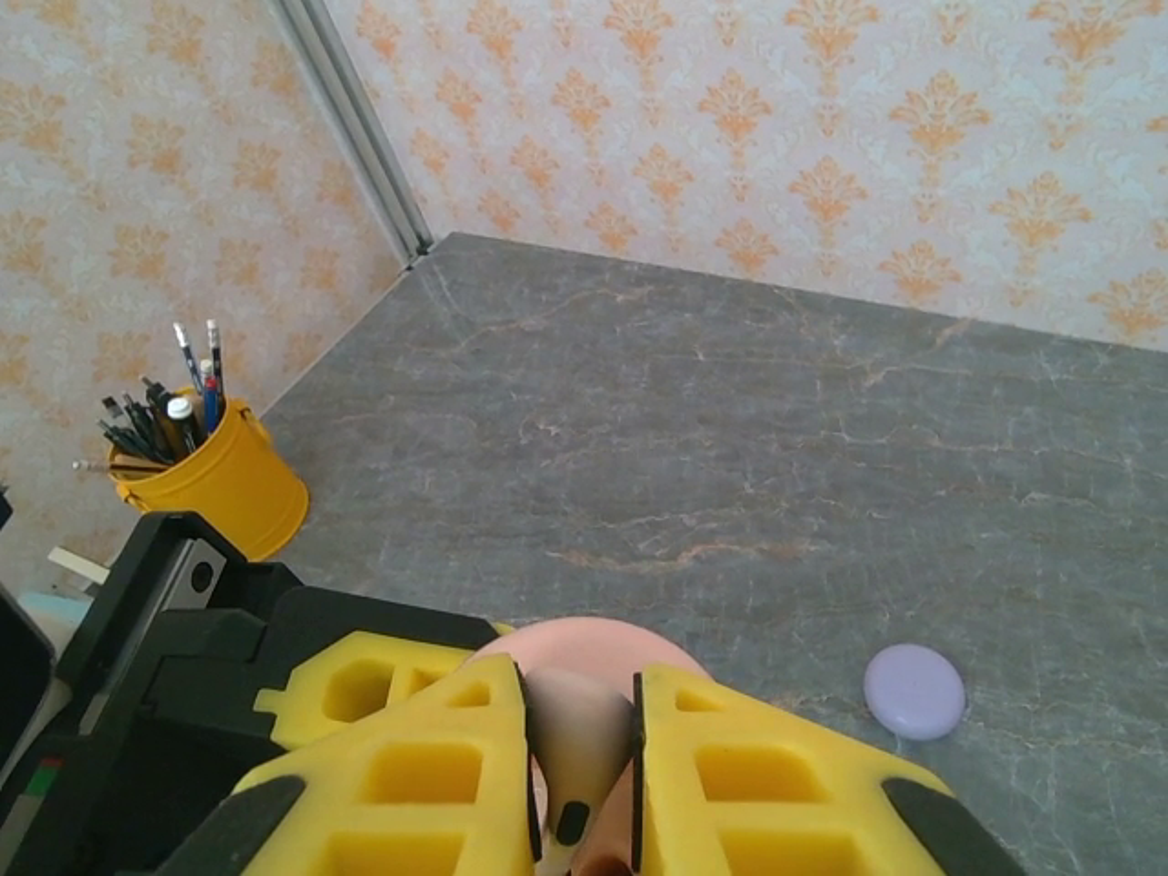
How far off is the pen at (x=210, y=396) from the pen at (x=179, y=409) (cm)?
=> I'd say 2.1 centimetres.
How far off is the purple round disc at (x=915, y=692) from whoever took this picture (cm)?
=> I'd say 36.7 centimetres.
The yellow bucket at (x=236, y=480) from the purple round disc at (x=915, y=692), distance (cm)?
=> Straight line: 46.6 centimetres.
